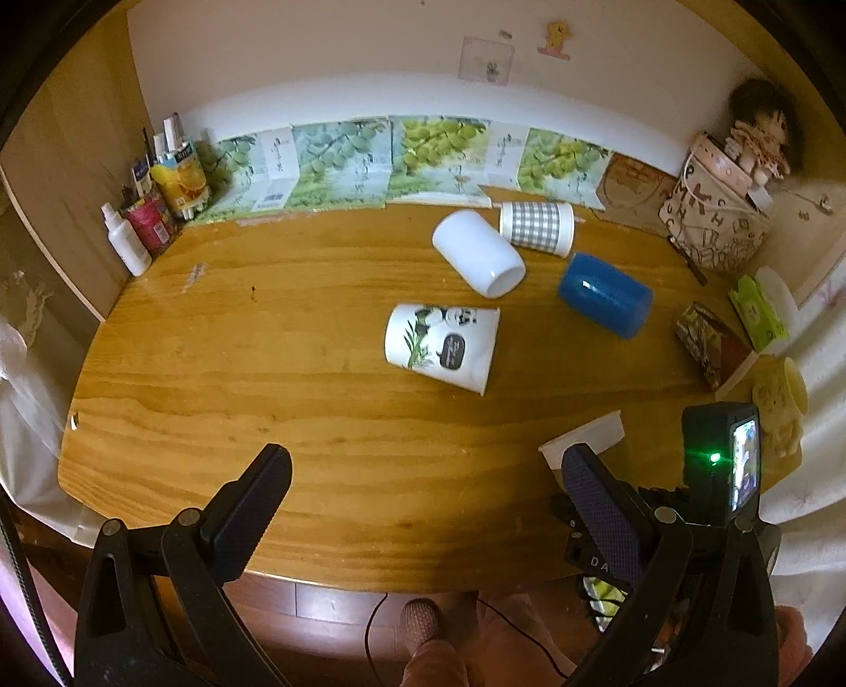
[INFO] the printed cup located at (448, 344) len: 85 millimetres
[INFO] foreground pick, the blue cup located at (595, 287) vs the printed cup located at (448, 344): the printed cup
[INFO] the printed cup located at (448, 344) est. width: 55 millimetres
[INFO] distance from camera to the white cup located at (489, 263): 301 millimetres
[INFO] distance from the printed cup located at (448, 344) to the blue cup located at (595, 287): 179 millimetres
